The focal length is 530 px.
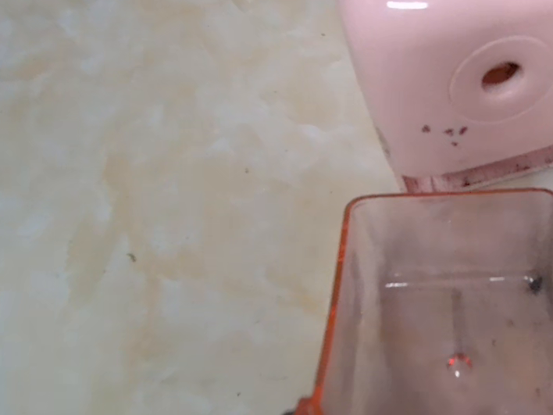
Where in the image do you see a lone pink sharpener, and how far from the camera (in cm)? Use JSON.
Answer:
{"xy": [465, 1], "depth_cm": 8.5}

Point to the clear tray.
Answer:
(454, 340)

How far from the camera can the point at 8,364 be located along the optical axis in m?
0.18

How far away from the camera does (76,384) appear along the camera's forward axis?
6.73 inches

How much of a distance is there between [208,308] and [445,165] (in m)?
0.08

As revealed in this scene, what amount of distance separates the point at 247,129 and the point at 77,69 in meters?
0.09

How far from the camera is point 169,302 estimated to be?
0.565 ft

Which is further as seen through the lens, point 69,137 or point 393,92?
point 69,137

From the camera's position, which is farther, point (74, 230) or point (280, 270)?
point (74, 230)

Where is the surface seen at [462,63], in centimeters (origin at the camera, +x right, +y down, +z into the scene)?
(3.4, -2.5, 9.3)

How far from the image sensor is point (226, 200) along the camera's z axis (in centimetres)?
18.3

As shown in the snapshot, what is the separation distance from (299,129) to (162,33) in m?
0.09

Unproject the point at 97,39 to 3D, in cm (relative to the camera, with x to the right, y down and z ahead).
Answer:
(-7.0, -6.7, 25.1)

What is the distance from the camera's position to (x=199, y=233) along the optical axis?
18.0cm

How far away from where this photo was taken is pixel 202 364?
15.8 cm

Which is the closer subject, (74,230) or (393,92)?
(393,92)

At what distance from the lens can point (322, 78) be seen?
0.635 feet

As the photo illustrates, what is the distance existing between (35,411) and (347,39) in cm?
12.9

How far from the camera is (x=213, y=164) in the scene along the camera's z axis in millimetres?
193
